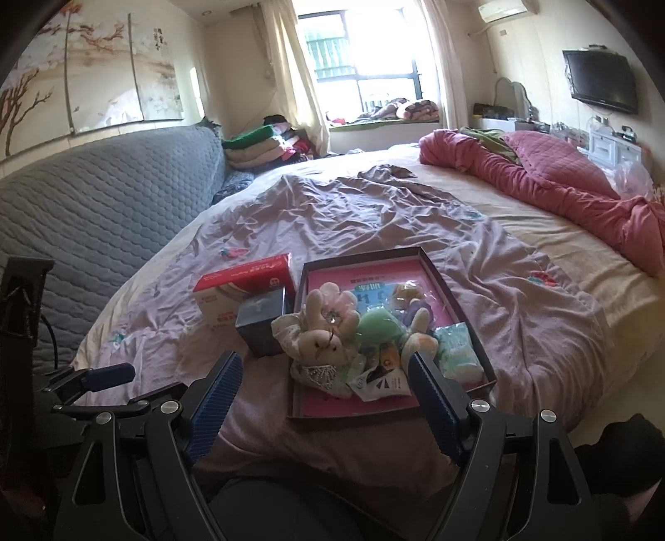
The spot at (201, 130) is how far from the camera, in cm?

Estimated at 150.9 cm.

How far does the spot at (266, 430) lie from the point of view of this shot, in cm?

The depth is 25.3 cm.

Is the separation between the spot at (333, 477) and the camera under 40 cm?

Yes

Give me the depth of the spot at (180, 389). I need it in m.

About 0.154 m from the camera.

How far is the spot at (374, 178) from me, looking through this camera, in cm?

90.2 cm or so.

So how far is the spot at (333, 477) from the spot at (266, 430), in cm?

roughly 9.4 cm

